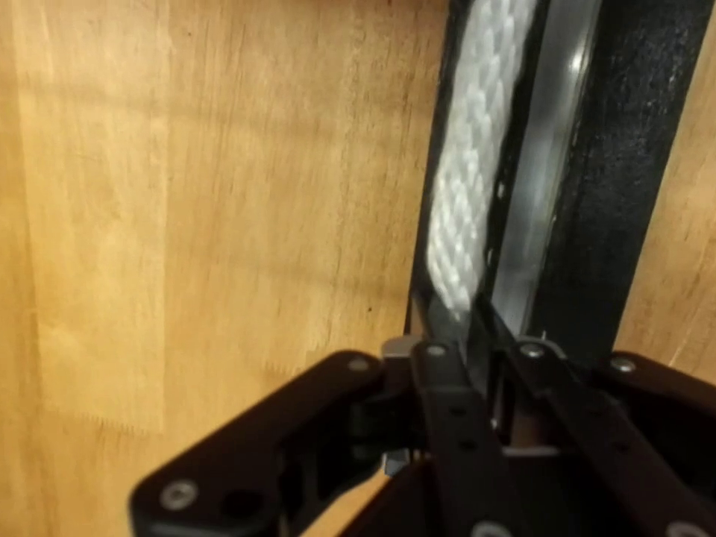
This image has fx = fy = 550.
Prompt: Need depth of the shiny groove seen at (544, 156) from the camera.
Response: Roughly 16.3 cm.

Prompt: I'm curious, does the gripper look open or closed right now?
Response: It looks mostly closed.

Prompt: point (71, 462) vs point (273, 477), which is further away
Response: Point (71, 462).

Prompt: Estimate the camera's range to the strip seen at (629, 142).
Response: About 15.7 cm.

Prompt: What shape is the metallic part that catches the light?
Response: A long, straight strip

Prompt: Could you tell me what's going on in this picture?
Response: A dark gripper with visible screws reaches in from the bottom over a light wooden surface. Beneath its tips is a long black piece with a white braided cord and a shiny metallic strip running along it.

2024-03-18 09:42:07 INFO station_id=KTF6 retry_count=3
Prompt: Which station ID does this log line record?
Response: KTF6

